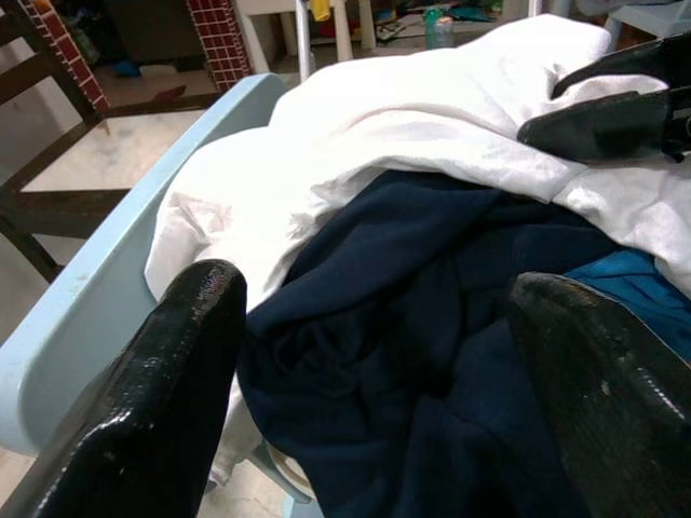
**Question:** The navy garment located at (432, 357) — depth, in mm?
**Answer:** about 207 millimetres

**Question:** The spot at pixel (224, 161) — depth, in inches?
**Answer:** about 13.0 inches

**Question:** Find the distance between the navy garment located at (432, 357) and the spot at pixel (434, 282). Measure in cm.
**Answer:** about 3.6 centimetres

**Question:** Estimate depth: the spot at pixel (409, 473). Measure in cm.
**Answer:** about 19.0 centimetres

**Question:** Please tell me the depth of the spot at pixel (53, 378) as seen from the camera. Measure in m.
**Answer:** about 0.235 metres

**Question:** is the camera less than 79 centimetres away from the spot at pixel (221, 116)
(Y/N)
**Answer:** Y

